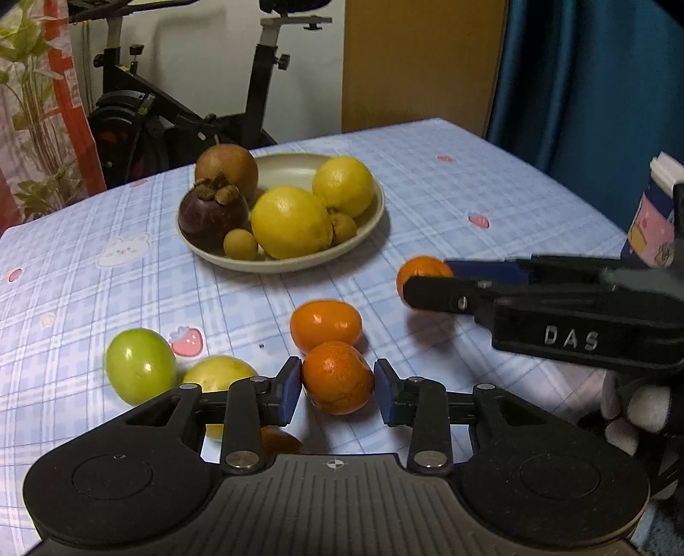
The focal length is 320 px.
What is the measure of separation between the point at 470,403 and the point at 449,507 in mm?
50

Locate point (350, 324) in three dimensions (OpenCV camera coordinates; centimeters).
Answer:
(0.8, 1.9, 17.5)

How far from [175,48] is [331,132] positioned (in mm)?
735

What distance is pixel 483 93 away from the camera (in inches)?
19.88

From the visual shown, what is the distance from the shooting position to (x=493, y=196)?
1.122 feet

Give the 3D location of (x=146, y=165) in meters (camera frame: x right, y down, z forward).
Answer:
(-0.678, -0.444, 0.935)

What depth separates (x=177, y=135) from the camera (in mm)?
893

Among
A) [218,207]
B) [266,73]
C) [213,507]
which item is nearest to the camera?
[213,507]

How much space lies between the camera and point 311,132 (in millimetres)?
1148

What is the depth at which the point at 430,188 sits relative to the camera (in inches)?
13.55

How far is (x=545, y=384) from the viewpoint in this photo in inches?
6.91

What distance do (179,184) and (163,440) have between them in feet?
1.214

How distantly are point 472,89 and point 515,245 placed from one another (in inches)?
17.05

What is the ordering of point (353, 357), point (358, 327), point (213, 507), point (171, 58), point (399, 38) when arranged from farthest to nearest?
1. point (171, 58)
2. point (399, 38)
3. point (358, 327)
4. point (353, 357)
5. point (213, 507)

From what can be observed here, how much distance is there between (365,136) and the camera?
0.457 m

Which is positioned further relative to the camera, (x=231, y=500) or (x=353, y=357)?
(x=353, y=357)

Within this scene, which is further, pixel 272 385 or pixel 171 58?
pixel 171 58

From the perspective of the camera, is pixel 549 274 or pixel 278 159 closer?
pixel 549 274

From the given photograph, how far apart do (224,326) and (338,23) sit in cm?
114.9

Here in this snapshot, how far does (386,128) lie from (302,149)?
168mm

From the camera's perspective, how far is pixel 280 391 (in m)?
0.103

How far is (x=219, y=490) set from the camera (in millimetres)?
49

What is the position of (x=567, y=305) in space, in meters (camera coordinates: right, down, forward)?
(0.085, 0.006, 0.094)
